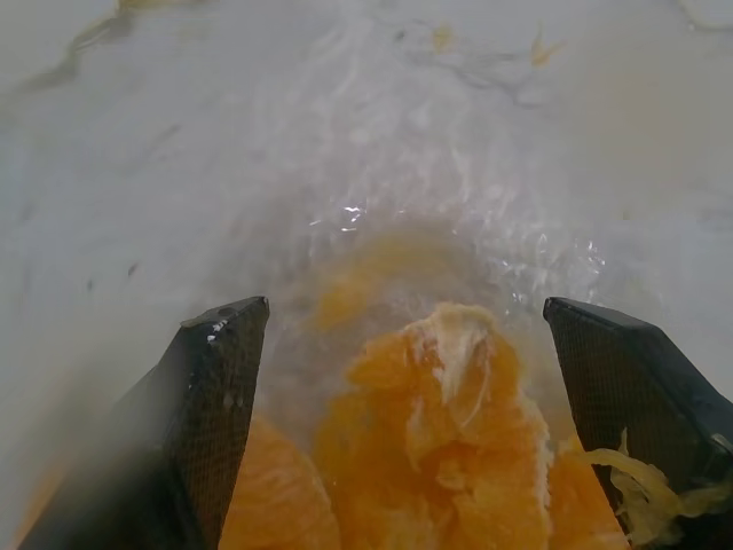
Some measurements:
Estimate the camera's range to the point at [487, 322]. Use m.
About 0.10 meters

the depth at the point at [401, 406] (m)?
About 0.10 meters

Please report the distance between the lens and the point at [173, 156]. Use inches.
About 5 inches

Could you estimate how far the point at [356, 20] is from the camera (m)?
About 0.14 meters

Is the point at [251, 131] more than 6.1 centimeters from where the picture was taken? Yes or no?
Yes

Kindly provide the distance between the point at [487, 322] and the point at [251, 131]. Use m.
About 0.08 meters

